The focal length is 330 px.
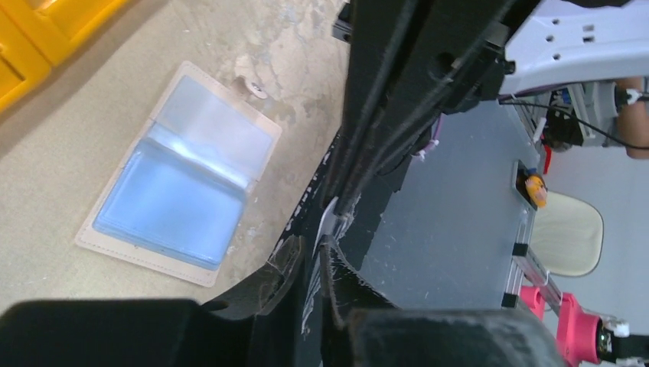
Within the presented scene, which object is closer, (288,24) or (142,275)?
(142,275)

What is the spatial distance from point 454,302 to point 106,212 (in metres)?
0.49

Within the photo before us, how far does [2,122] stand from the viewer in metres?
0.20

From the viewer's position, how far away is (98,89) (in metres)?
0.23

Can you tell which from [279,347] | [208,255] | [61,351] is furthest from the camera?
[208,255]

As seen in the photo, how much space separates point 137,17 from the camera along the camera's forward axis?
0.813 ft

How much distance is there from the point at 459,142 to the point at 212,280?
44.7 centimetres

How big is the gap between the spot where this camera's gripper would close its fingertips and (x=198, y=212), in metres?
0.15

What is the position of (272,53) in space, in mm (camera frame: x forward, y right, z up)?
(327, -57, 132)

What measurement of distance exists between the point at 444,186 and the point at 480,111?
0.642 ft

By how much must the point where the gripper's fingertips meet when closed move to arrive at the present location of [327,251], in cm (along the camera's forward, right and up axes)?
(-3.3, 0.7, 0.2)

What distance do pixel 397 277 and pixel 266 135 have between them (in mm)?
254

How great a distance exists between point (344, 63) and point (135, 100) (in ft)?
0.78

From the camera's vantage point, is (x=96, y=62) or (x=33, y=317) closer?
(x=33, y=317)

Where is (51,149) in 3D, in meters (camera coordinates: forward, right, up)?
(0.212, -0.181, 0.024)

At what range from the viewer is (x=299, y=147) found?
0.34 m

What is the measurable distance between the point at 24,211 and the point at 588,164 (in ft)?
9.49

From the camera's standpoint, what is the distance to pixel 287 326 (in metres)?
0.08

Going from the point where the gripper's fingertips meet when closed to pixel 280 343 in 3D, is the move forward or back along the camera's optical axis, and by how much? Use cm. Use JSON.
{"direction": "back", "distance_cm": 7.9}

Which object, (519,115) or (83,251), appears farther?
(519,115)

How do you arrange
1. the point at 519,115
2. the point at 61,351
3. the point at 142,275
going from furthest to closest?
1. the point at 519,115
2. the point at 142,275
3. the point at 61,351

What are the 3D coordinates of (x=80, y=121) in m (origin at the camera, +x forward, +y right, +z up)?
(0.222, -0.170, 0.045)

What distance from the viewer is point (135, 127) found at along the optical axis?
243 mm

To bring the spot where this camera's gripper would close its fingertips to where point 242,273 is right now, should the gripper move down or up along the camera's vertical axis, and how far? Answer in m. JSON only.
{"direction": "down", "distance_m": 0.053}

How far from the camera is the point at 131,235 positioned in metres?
0.23

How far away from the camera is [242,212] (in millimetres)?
299

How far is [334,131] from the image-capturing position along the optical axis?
1.245ft
